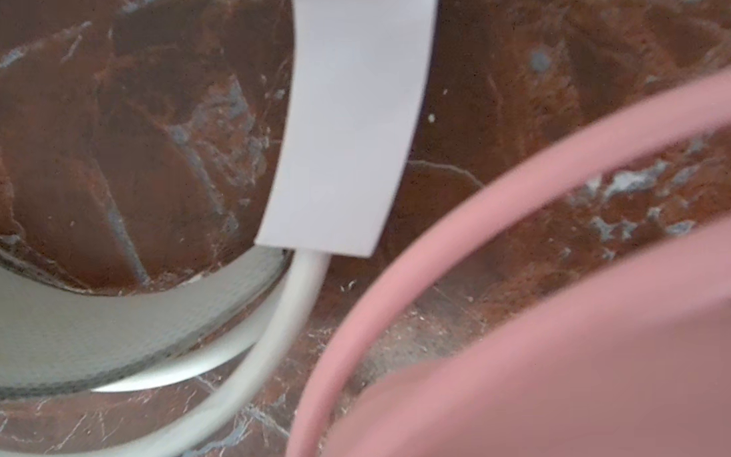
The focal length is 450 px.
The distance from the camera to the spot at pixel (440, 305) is 13.1 cm.
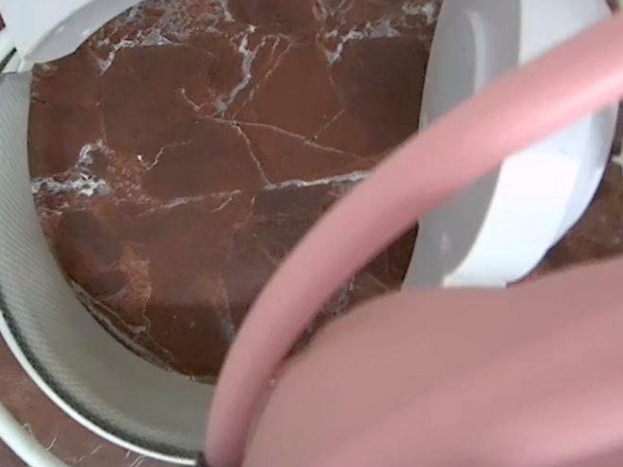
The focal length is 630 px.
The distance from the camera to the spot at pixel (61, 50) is 20.4 cm.
